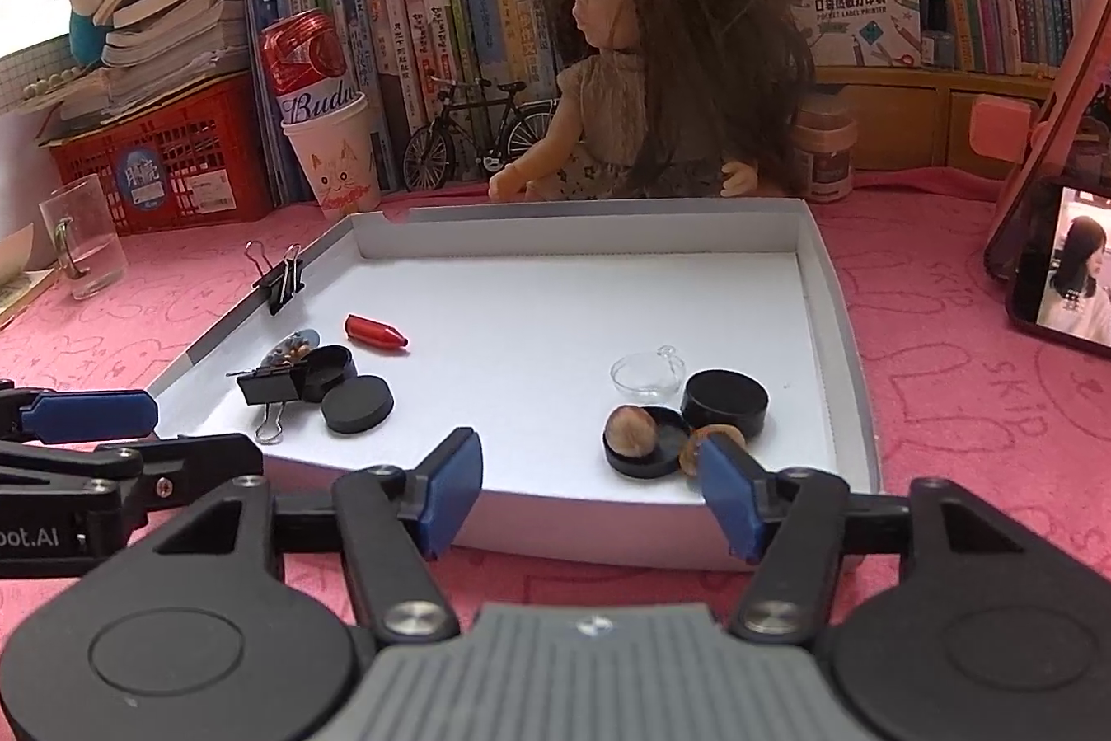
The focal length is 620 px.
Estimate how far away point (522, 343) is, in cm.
30.3
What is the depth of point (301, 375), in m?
0.262
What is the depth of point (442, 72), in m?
0.523
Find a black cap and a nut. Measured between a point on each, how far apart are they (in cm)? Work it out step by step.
Black cap: at (724, 402), depth ~ 22.8 cm
Nut: at (634, 431), depth ~ 21.9 cm
Offset in the image plane ~ 3.6 cm
Depth offset = 22.8 - 21.9 = 0.9 cm
Total distance = sqrt(offset in the image plane**2 + depth offset**2) = sqrt(3.6**2 + 0.9**2) = 3.7 cm
